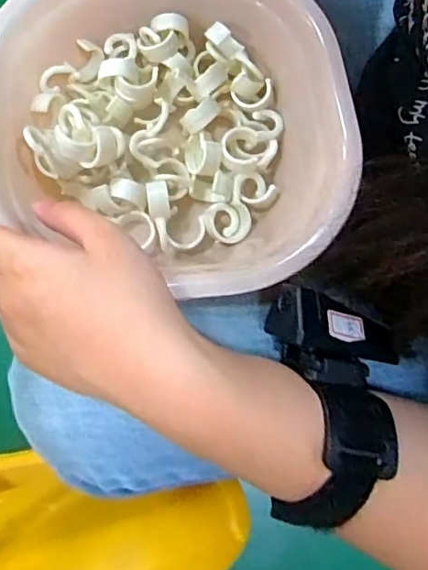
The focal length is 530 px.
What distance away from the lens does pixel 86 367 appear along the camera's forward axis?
27.5 cm

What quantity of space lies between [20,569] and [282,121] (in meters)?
0.38

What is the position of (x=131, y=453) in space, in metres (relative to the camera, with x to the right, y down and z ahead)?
(-0.048, 0.084, 0.328)

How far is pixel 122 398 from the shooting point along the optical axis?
0.28m

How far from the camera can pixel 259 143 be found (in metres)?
0.39

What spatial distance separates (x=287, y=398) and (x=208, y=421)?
0.137 ft

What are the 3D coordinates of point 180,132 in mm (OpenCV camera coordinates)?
(-27, -122, 399)

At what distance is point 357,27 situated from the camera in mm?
398

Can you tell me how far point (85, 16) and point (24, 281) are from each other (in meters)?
0.22

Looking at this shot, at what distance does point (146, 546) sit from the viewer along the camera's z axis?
497 mm

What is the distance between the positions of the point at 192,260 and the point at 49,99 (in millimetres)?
159

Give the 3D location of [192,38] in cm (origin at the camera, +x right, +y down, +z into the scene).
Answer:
(-1.6, -19.9, 39.1)

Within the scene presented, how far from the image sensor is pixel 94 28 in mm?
368

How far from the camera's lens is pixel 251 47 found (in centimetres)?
38.4

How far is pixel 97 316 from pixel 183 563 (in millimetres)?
313

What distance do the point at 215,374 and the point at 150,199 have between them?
154 millimetres

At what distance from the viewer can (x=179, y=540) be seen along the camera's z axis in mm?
515

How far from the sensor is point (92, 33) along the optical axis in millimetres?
372
